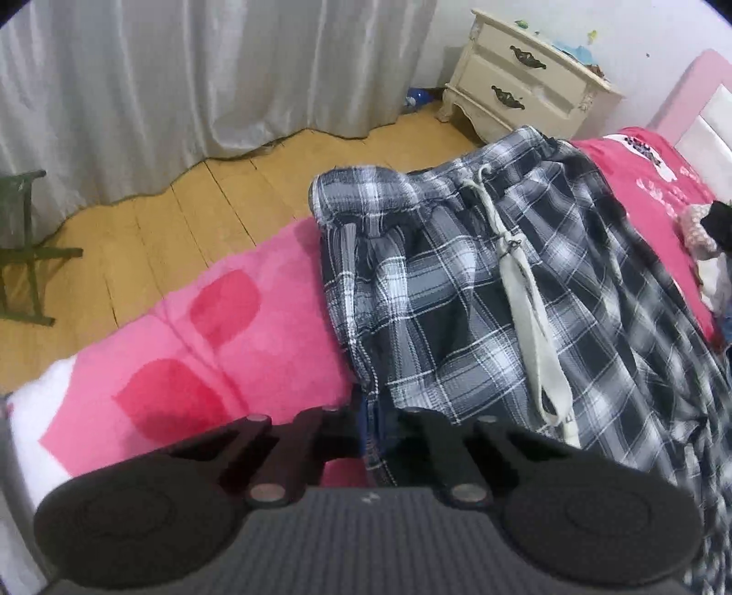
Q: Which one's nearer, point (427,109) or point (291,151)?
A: Point (291,151)
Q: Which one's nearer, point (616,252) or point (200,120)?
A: Point (616,252)
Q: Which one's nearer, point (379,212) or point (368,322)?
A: Point (368,322)
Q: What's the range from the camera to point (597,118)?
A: 0.883 meters
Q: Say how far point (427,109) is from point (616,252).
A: 1.333 meters
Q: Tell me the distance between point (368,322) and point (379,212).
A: 0.076 meters
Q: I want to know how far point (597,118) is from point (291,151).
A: 1.098 meters
